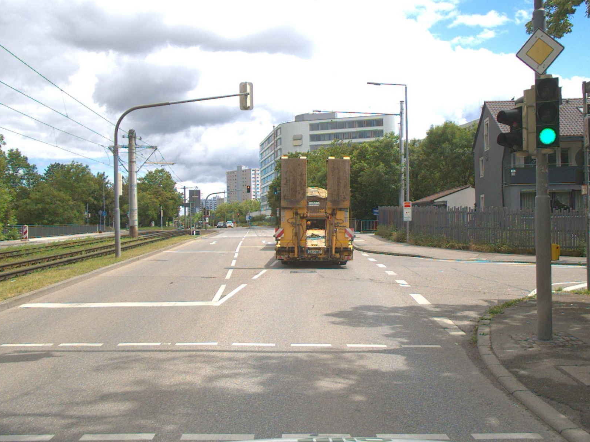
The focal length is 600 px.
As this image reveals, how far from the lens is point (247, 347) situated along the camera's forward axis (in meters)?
7.17

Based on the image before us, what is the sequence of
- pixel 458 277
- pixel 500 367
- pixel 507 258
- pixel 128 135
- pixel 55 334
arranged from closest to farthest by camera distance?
pixel 500 367 < pixel 55 334 < pixel 458 277 < pixel 507 258 < pixel 128 135

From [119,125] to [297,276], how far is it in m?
10.4

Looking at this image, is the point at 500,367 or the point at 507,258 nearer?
the point at 500,367

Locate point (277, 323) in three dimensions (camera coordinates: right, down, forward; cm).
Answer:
(-26, 146, 893)

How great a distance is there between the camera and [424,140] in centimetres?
5398

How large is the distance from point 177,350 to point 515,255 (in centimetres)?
2180

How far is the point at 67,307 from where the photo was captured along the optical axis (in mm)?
10420

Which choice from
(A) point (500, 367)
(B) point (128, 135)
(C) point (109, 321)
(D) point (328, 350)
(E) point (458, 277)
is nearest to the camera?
(A) point (500, 367)

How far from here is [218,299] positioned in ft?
37.0

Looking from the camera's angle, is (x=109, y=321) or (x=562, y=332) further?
(x=109, y=321)

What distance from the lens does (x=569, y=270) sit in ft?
62.6

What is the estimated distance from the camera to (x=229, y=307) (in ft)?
33.9

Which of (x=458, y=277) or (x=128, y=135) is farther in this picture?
(x=128, y=135)

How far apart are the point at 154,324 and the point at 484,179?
123 feet

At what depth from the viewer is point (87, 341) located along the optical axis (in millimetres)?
7600

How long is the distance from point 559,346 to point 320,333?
3.03m

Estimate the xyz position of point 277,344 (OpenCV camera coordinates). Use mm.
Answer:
(-208, 1446, 7341)

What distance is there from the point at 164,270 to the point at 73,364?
11.6 meters

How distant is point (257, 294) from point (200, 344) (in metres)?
4.83

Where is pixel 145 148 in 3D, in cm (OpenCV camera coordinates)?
(-1233, -565, 4937)

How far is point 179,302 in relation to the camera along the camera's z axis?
10.8 metres

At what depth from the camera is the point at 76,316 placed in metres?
9.37
